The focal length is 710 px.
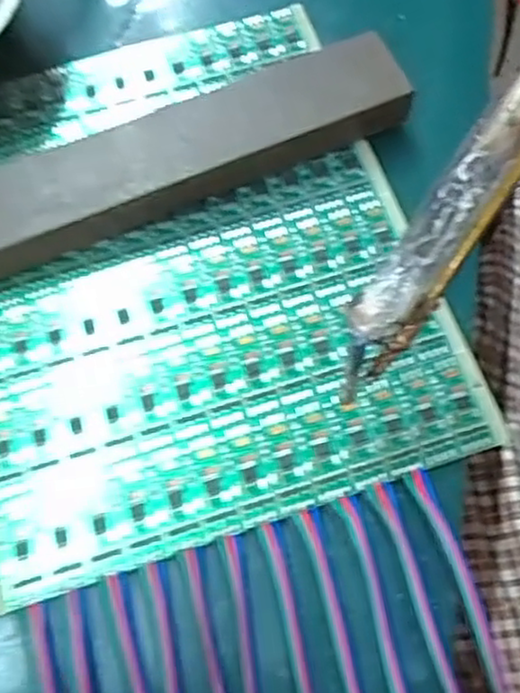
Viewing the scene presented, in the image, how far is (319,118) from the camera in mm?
249

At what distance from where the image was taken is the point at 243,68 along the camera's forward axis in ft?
0.93

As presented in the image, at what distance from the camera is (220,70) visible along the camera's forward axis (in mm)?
282

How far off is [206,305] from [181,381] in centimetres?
2.9

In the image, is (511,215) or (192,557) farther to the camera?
(511,215)

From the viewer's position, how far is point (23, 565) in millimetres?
215

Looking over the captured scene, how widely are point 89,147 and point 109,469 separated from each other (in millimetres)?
110

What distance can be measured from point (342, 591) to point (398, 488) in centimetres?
3.5

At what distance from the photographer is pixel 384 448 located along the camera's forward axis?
0.746 feet

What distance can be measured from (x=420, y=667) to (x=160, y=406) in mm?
109

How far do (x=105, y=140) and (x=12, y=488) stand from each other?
121mm

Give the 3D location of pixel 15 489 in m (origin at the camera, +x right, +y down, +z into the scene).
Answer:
(-0.076, 0.044, 0.223)

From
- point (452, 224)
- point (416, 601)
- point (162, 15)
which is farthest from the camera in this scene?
point (162, 15)

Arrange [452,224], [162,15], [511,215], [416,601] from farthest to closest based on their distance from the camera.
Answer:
[511,215]
[162,15]
[416,601]
[452,224]

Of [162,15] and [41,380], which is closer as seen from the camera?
[41,380]

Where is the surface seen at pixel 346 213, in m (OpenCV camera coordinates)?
(0.032, -0.049, 0.259)

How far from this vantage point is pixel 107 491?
0.22 metres

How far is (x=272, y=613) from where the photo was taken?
0.21 metres

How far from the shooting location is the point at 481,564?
283 mm

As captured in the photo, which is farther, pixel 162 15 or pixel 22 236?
pixel 162 15

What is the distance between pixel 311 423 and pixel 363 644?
0.07 metres

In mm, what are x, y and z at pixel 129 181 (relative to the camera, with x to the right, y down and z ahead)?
(-45, -56, 240)

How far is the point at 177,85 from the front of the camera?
27.8 centimetres
